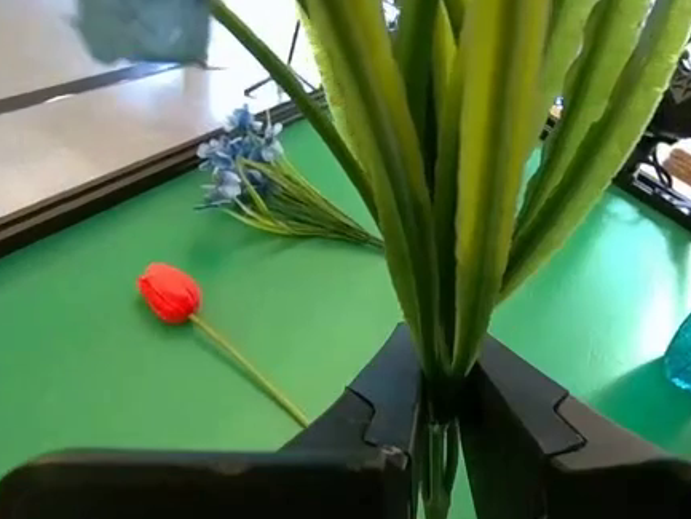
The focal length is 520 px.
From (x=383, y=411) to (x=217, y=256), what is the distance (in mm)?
403

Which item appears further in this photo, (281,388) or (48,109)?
(48,109)

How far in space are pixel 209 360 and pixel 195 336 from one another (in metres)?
0.023

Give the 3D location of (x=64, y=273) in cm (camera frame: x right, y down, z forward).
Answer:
(-21.1, 1.1, 40.0)

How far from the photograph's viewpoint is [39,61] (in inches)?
88.62

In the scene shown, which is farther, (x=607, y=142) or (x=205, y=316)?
(x=205, y=316)

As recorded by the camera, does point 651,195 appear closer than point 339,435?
No

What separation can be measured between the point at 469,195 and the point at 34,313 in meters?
0.380

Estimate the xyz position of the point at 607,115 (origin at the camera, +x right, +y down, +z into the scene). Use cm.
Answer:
(4.1, -2.3, 7.9)

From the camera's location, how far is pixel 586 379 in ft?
1.598

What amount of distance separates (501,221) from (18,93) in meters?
2.455

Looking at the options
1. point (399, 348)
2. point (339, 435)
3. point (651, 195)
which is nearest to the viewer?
point (339, 435)

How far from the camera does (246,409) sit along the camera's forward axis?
0.368 m

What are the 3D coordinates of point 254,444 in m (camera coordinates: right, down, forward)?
(-0.061, 0.125, 0.352)

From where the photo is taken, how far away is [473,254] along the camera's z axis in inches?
3.04

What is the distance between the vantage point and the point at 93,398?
0.342 metres

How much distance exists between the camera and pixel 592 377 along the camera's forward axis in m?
0.490

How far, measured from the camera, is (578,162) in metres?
0.081

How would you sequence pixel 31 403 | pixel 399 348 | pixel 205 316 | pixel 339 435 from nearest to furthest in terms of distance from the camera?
pixel 339 435 → pixel 399 348 → pixel 31 403 → pixel 205 316

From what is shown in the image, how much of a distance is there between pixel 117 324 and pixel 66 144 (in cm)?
180.9

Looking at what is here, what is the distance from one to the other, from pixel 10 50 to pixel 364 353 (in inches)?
97.89

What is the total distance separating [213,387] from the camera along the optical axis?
371 millimetres

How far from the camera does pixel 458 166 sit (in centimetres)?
7.8
